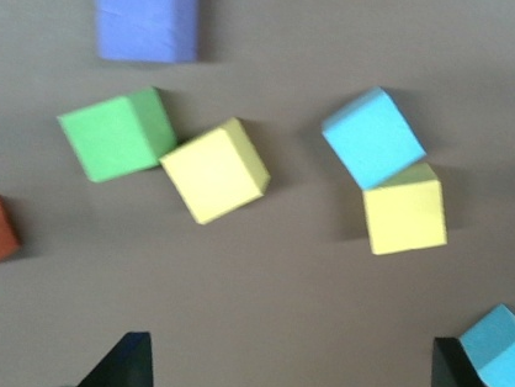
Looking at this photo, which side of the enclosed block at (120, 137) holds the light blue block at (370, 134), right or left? right
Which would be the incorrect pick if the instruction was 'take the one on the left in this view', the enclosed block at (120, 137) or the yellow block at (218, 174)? the yellow block
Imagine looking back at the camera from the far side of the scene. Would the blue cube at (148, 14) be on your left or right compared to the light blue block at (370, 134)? right
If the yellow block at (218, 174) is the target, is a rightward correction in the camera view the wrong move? yes
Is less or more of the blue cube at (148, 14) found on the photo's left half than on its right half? more
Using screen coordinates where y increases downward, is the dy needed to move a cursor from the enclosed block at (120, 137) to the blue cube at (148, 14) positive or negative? negative
